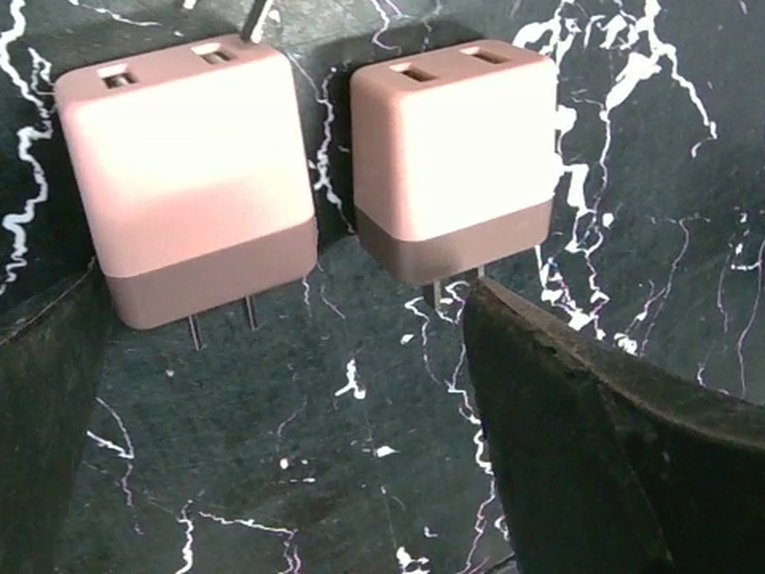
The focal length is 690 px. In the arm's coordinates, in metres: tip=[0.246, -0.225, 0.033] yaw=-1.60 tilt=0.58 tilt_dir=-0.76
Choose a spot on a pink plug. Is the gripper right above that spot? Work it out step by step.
Pink plug: pixel (179, 123)
Where the gripper would land: (254, 245)
Error right in the picture ~ -0.021 m
Error up in the picture ~ 0.042 m
Picture right, in the arm's axes = (cos(yaw), sin(yaw)) = (cos(-1.60), sin(-1.60)) = (-0.029, -1.000)
Picture up, in the arm's axes = (-sin(yaw), cos(yaw)) = (1.000, -0.029)
Move = error right * picture right + error up * picture up = -0.021 * (-0.029, -1.000) + 0.042 * (1.000, -0.029) = (0.043, 0.020) m
Target = tip + move = (0.246, -0.225) + (0.043, 0.020) = (0.289, -0.205) m
Distance to move = sqrt(0.043**2 + 0.020**2) = 0.047 m
Lined up (within 0.02 m)? 0.047 >= 0.02, so no
